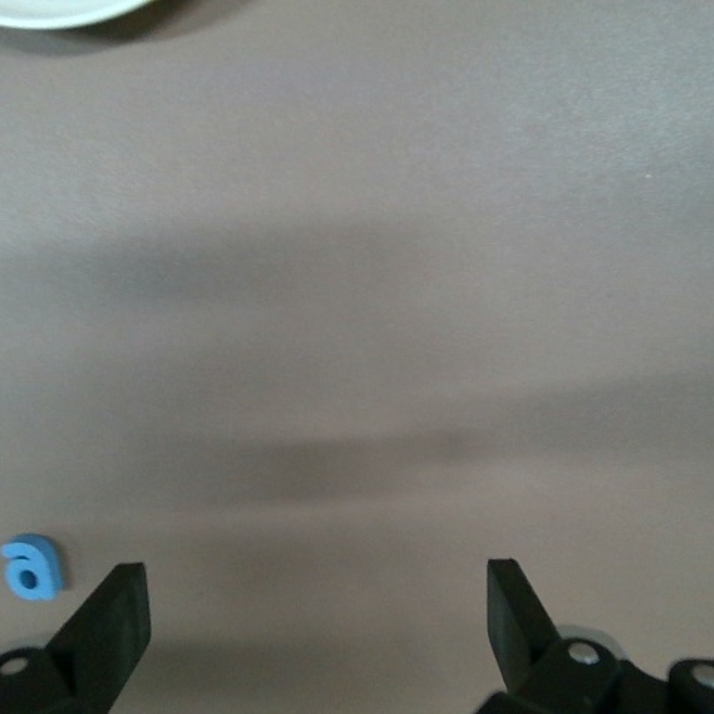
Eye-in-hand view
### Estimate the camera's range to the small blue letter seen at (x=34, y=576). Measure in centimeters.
Approx. 29.2 centimetres.

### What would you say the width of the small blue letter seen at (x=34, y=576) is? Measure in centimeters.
Approx. 2.7 centimetres.

